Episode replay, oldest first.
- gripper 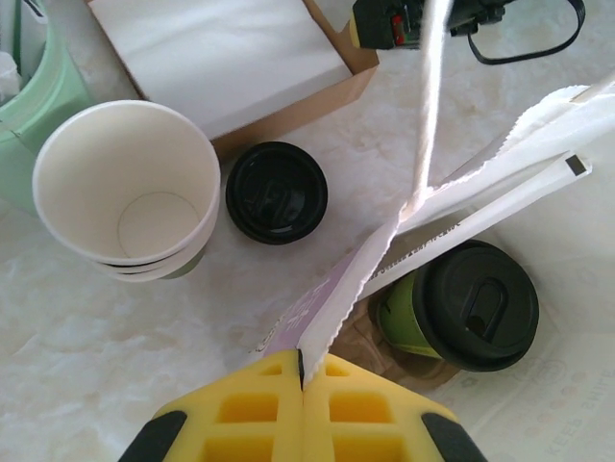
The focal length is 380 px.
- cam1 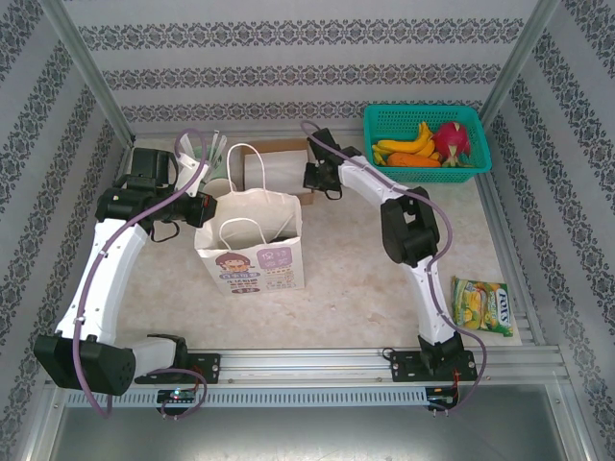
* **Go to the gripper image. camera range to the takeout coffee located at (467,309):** 23.4 cm
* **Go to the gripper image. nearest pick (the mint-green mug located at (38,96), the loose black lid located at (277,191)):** the mint-green mug
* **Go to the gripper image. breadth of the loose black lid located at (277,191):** 8.9 cm
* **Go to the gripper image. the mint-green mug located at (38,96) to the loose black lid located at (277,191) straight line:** 19.1 cm
